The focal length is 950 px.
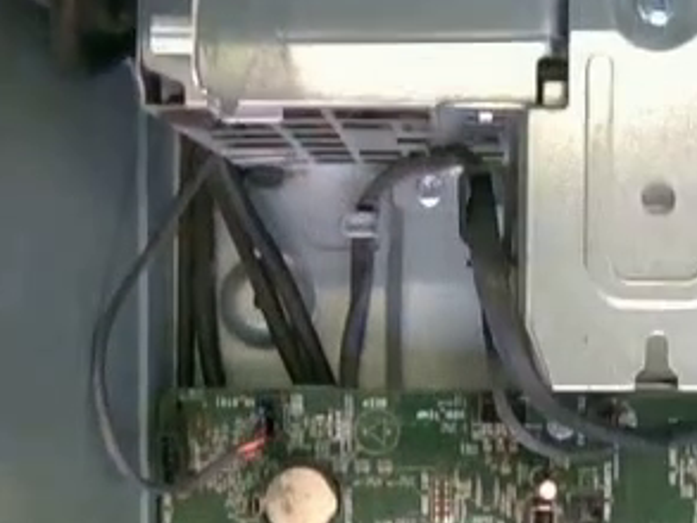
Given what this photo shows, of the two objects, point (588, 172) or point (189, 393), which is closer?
point (588, 172)

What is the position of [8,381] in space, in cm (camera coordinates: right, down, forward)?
(-6.4, 2.3, 18.3)

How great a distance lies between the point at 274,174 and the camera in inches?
10.84

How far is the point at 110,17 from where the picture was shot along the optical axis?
0.187 m

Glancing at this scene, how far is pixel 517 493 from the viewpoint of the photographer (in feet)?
0.831

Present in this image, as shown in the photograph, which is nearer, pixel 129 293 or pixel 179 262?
pixel 129 293

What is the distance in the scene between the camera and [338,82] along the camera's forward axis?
0.181 meters

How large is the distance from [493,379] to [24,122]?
0.443 feet

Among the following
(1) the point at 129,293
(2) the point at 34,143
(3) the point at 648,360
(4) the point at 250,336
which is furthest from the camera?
(4) the point at 250,336

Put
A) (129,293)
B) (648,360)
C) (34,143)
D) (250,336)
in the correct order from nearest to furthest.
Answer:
(648,360) → (34,143) → (129,293) → (250,336)

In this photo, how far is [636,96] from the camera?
17.2 cm

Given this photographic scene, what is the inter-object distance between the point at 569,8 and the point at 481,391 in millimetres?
116

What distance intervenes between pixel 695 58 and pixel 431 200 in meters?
0.107

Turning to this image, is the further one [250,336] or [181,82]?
[250,336]

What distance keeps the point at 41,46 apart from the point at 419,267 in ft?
0.390

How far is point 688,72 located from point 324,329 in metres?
0.137

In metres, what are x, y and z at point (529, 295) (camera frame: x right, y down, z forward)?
(0.034, 0.006, 0.174)

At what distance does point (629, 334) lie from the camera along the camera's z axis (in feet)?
0.562

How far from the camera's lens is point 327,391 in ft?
0.856

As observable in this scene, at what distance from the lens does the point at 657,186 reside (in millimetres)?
172

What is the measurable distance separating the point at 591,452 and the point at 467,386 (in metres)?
0.040

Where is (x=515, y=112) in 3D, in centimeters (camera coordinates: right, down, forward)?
(3.2, -2.8, 18.2)

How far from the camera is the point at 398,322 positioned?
27.3 cm
